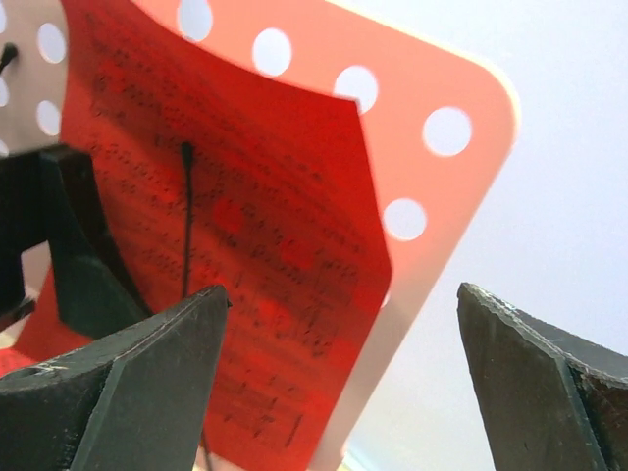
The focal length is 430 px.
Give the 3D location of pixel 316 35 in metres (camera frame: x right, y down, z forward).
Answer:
(0.001, -0.089, 0.191)

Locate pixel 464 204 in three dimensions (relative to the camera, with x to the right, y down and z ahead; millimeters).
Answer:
(67, -14, 185)

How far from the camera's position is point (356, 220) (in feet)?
0.678

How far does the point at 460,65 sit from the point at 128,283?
194 millimetres

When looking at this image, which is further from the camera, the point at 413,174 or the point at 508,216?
the point at 508,216

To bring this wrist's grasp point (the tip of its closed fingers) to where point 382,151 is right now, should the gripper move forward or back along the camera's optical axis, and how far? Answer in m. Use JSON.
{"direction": "forward", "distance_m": 0.046}

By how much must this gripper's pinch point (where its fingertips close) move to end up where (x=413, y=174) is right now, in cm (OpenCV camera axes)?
(3.6, -5.6, 4.3)

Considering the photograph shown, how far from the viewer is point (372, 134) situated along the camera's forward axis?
19.3 cm

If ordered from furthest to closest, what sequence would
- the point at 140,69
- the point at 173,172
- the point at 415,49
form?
the point at 173,172, the point at 140,69, the point at 415,49

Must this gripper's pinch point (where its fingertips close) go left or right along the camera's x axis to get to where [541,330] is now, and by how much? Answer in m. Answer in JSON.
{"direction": "right", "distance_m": 0.044}

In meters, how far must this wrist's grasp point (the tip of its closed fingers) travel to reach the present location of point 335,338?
0.091

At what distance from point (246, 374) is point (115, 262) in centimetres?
10.2

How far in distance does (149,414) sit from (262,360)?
0.563 ft

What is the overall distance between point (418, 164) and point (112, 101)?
17.2 cm

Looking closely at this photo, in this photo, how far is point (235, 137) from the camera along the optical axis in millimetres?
217

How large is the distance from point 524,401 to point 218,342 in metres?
0.093

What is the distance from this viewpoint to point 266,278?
0.786 ft

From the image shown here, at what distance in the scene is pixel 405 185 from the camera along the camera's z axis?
0.636ft

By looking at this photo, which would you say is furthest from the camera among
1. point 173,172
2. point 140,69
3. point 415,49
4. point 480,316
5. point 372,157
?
point 173,172

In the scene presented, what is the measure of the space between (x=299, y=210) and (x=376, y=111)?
6.2 cm

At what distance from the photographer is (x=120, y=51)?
0.224 m

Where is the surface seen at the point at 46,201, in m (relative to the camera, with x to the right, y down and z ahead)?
(-0.132, -0.017, 0.219)

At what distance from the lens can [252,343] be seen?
0.850ft

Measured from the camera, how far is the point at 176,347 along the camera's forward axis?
0.106m

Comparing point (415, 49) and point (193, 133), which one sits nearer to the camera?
point (415, 49)

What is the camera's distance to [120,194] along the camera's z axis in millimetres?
262

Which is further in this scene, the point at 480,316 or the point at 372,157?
the point at 372,157
